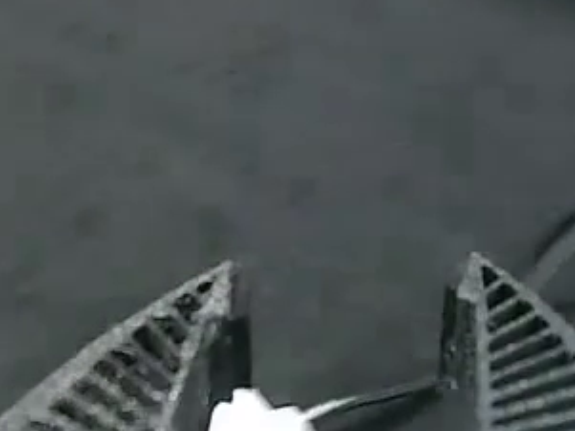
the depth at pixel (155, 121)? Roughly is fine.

Pixel (155, 121) sits about 33 centimeters away.

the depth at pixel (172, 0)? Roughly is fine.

Pixel (172, 0) sits about 39 centimeters away.

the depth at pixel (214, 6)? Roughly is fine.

Pixel (214, 6) sits about 39 centimeters away.

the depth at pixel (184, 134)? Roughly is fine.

Pixel (184, 134) sits about 32 centimeters away.

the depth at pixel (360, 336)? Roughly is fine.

Pixel (360, 336) sits about 26 centimeters away.

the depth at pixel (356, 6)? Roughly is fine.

Pixel (356, 6) sits about 40 centimeters away.

